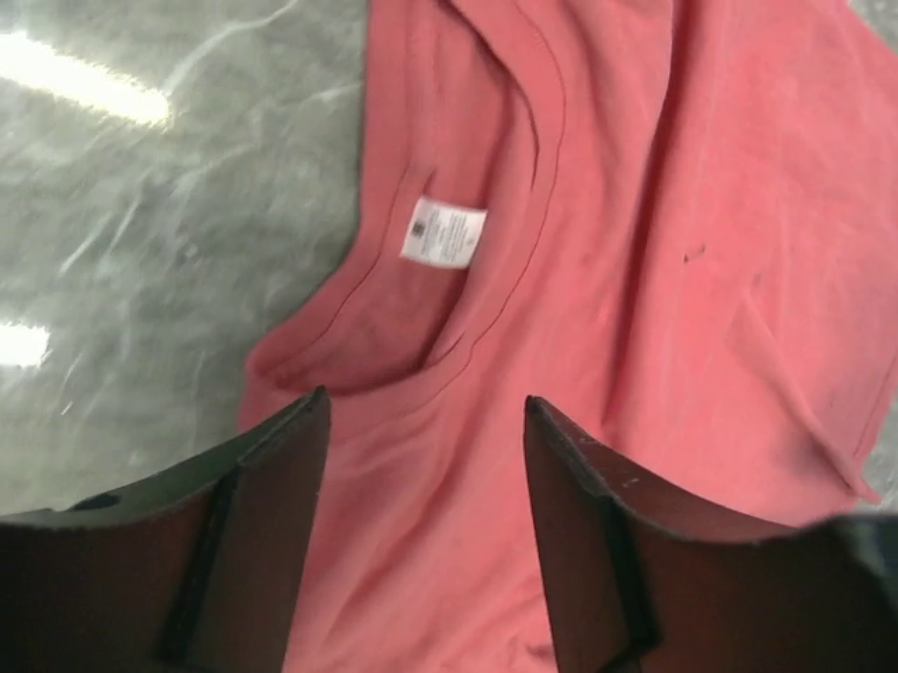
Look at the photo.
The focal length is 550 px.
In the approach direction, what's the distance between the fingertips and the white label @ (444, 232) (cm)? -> 9.8 centimeters along the approach axis.
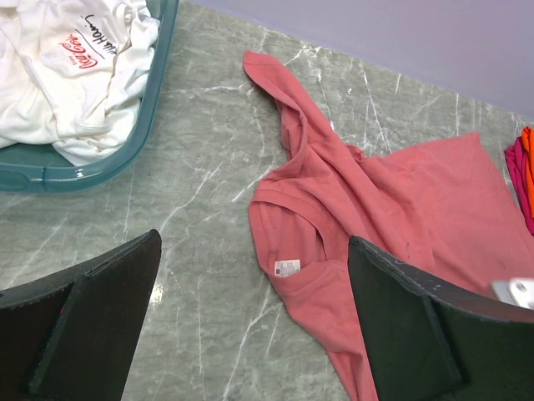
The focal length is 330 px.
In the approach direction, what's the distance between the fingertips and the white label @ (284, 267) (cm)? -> 11.0 centimeters along the approach axis.
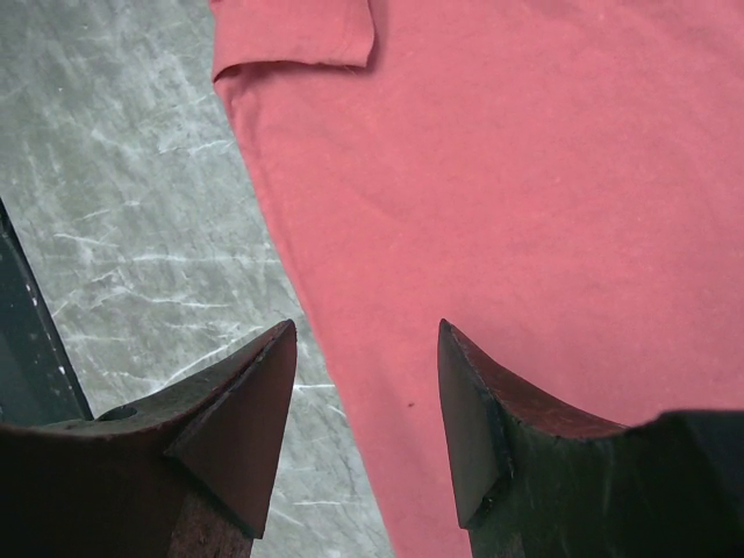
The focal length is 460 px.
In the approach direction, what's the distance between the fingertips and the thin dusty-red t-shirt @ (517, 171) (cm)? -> 11.9 centimeters along the approach axis.
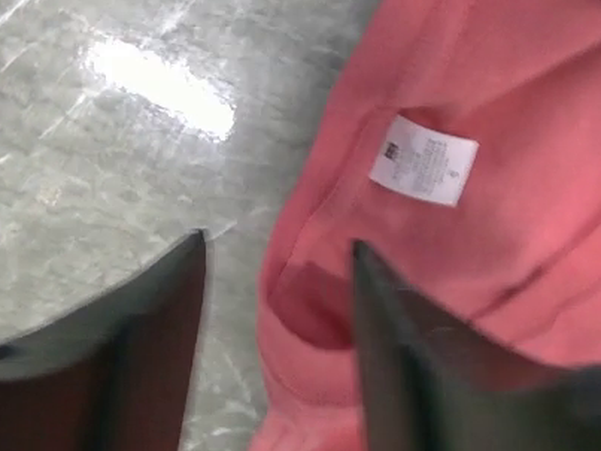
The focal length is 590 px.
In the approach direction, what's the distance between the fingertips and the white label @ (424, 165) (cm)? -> 5.4 centimeters along the approach axis.
